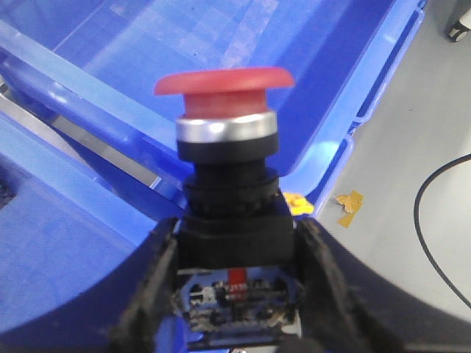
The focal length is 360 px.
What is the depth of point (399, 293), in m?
0.07
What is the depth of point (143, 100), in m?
0.39
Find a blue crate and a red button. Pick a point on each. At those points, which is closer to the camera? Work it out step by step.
Blue crate: at (243, 44), depth ≈ 43.8 cm
Red button: at (224, 82), depth ≈ 9.6 cm
Comparison: 9.6 < 43.8
Closer: red button
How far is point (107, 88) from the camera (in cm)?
23.3
